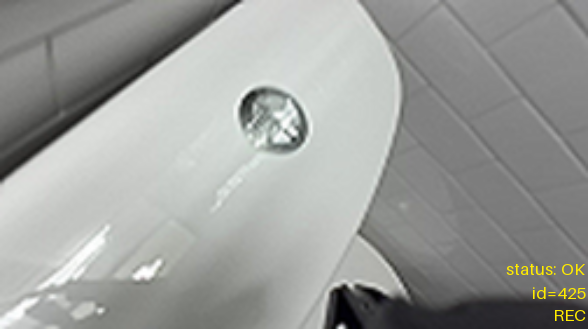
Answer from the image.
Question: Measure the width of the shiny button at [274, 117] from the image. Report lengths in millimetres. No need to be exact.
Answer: 54

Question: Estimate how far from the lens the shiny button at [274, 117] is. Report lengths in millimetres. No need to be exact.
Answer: 243

